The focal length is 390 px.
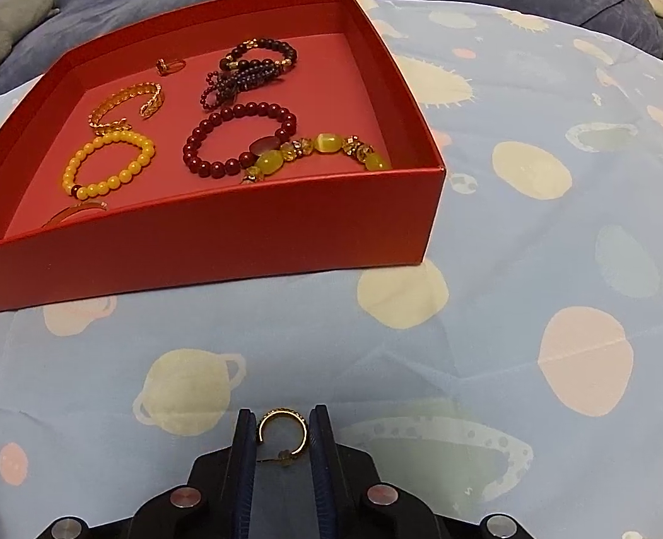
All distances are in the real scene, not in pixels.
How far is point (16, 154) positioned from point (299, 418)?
25.7cm

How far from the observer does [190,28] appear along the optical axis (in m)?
0.26

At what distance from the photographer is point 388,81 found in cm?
16.8

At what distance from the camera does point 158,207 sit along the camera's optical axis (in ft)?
0.37

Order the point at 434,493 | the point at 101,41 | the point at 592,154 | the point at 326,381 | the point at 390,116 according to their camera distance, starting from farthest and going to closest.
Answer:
the point at 101,41, the point at 592,154, the point at 390,116, the point at 326,381, the point at 434,493

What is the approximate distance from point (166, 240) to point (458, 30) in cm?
32.3

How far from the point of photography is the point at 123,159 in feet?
0.69

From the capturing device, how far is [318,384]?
0.13 meters

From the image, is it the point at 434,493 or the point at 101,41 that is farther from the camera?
the point at 101,41

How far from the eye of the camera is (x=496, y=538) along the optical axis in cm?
5.7

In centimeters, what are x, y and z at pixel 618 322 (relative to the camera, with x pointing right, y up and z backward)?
(12.6, -1.7, -13.5)

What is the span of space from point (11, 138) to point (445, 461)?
12.15 inches

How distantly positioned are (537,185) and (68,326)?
238 millimetres

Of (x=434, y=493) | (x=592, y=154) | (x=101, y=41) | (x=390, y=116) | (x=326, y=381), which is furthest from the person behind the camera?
(x=101, y=41)

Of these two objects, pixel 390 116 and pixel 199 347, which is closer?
pixel 199 347

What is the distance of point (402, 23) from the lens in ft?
0.99

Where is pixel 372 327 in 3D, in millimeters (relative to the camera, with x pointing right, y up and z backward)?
(15, -21, -140)

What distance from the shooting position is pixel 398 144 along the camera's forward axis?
16.6 cm

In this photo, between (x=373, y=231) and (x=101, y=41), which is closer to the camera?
(x=373, y=231)

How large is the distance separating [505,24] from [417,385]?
0.38 metres

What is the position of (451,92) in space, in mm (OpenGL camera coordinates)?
(80, 116, -228)

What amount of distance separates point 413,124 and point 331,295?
0.07 m

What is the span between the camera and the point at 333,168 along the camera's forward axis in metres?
0.19
